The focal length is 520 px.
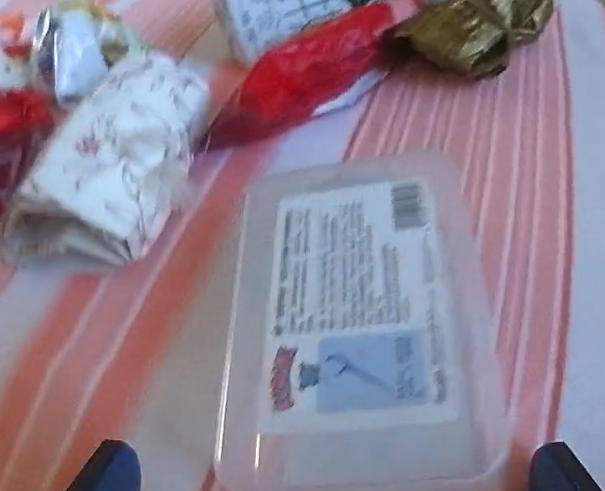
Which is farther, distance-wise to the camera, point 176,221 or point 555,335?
point 176,221

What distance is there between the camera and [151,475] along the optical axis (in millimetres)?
122

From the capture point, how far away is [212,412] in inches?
5.17

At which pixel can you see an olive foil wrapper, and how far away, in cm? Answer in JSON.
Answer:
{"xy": [473, 11], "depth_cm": 19.5}

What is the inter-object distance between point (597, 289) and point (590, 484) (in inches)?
2.71

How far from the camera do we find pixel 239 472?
0.120m

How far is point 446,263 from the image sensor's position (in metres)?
0.109

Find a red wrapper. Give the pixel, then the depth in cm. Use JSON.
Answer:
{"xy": [310, 74], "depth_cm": 19.4}

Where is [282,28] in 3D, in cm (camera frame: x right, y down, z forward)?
(-1.0, -10.1, 22.4)

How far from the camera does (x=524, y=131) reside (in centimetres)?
17.8

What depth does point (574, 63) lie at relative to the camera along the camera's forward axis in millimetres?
203

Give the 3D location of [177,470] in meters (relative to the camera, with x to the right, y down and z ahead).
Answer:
(-0.033, 0.058, 0.122)

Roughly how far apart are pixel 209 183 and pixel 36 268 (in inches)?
2.89

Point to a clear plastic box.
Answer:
[368,337]

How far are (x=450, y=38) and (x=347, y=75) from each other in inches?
1.76

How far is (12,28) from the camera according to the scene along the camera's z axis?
0.970 ft

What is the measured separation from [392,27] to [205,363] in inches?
6.25

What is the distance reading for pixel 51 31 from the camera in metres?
0.210

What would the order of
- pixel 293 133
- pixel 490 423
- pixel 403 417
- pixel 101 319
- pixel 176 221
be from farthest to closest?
pixel 293 133
pixel 176 221
pixel 101 319
pixel 490 423
pixel 403 417

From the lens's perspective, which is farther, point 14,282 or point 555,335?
point 14,282
